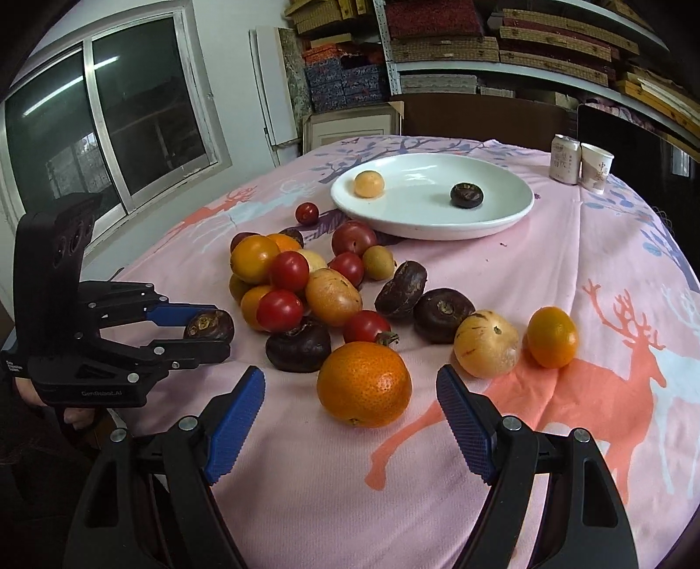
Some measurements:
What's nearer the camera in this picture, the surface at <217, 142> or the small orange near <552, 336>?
the small orange near <552, 336>
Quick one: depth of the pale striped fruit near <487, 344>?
12.9 cm
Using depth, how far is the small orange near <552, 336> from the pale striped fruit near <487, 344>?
4.7 cm
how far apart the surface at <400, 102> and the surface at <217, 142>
100.0 cm
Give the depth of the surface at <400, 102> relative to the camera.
107.6 cm
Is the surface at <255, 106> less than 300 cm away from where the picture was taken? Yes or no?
yes
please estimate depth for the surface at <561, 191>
32.9 cm
